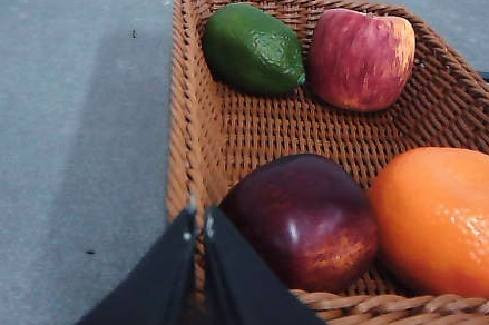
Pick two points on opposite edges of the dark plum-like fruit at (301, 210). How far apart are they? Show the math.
True span ≈ 5.8 cm
Edge pixels: (263, 165), (357, 277)
Apparent span = √((357 - 263)² + (277 - 165)²) = 146 px
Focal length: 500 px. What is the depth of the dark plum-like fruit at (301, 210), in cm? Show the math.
Depth = focal length × true span / apparent span = 500 × 5.8 / 146 = 19.9 cm
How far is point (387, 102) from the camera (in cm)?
34.7
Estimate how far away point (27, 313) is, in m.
0.225
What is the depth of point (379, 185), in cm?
24.0
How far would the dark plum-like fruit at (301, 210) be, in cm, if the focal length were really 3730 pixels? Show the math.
Depth = focal length × true span / apparent span = 3730 × 5.8 / 146 = 148.2 cm
